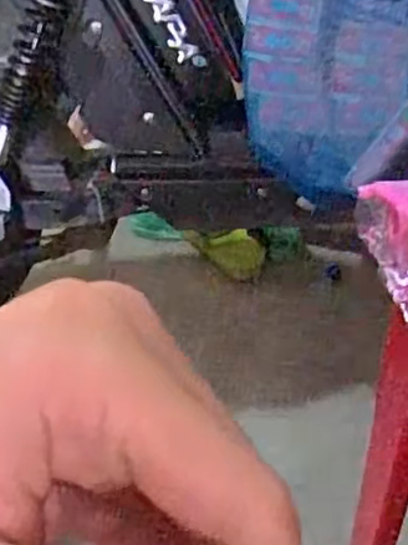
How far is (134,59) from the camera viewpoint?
0.896m

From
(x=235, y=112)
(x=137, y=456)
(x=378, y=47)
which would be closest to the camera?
(x=137, y=456)

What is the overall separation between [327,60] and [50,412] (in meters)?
0.773

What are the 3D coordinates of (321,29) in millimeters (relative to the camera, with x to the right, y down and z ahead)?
(133, -275, 837)

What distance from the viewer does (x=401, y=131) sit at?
0.837 meters

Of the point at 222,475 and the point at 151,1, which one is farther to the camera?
the point at 151,1

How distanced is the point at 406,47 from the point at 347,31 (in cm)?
7.0

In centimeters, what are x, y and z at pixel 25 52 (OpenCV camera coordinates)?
(-21.0, -25.8, 89.0)

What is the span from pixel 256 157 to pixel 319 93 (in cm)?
10.9

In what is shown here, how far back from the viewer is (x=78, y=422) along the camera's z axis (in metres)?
0.129

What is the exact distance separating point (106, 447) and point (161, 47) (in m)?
0.811

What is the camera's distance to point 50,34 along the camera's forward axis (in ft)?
2.859

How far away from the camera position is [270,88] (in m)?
0.869

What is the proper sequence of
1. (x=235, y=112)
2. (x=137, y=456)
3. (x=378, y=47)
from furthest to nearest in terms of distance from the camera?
(x=235, y=112)
(x=378, y=47)
(x=137, y=456)

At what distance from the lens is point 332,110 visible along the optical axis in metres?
0.855

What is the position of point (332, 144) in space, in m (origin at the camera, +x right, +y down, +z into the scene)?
(0.150, -0.148, 0.877)

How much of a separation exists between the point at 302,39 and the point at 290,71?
40 millimetres

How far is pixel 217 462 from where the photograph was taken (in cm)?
13.1

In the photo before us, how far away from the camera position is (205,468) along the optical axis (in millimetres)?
131

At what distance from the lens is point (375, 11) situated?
81.7 cm

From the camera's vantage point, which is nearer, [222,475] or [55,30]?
[222,475]

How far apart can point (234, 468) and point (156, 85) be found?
0.825 m

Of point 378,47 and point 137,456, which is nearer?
point 137,456
